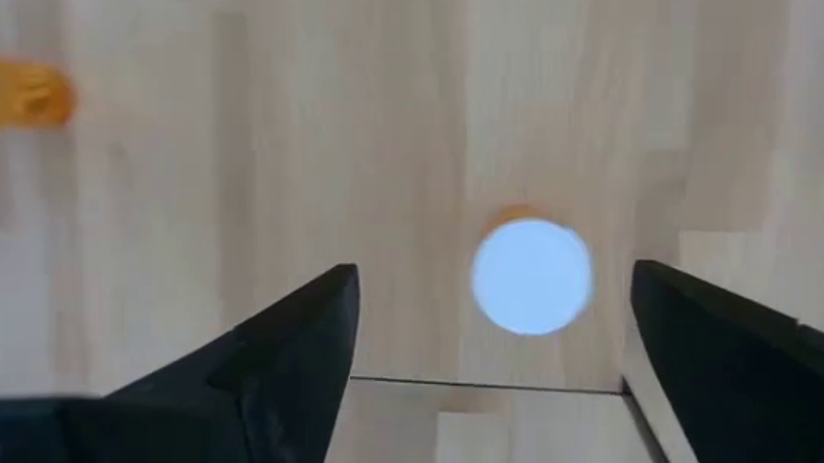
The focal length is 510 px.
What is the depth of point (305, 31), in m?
0.26
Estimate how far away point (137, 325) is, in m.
0.33
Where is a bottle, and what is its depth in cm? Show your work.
Location: (13, 92)
Opposite edges: (13, 59), (13, 126)
Size in the image = 126 - 59 = 67 px
Physical size ≈ 3.8 cm
Distance = focal length × physical size / size in the image = 510 × 3.8 / 67 = 28.9 cm
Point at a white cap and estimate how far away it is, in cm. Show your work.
Location: (533, 273)
Opposite edges: (471, 276), (592, 276)
Size in the image = 592 - 471 = 121 px
Physical size ≈ 4.6 cm
Distance = focal length × physical size / size in the image = 510 × 4.6 / 121 = 19.4 cm
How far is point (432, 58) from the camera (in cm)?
25.3
